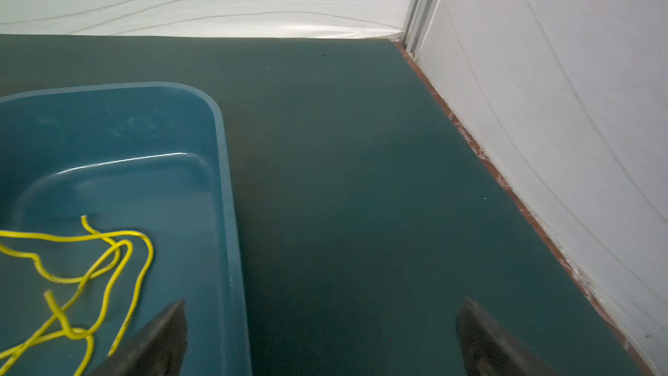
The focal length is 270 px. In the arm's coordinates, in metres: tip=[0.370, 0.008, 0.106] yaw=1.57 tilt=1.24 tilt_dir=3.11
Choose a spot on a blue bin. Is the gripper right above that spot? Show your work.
Blue bin: at (117, 153)
Where the gripper would land: (302, 368)
Gap right in the image ≈ -0.161 m
Gap up in the image ≈ 0.132 m
Image right, in the arm's axes = (cos(yaw), sin(yaw)) = (cos(1.57), sin(1.57)) = (0.001, 1.000)
Image up, in the arm's axes = (-sin(yaw), cos(yaw)) = (-1.000, 0.001)
Move = gap right · image right + gap up · image up = -0.161 · (0.001, 1.000) + 0.132 · (-1.000, 0.001) = (-0.132, -0.161) m
Goal = tip + move = (0.370, 0.008) + (-0.132, -0.161) = (0.238, -0.153) m
Length of the move = √((-0.132)² + (-0.161)²) = 0.208 m
Lined up (within 0.02 m)? 0.208 ≥ 0.02, so no
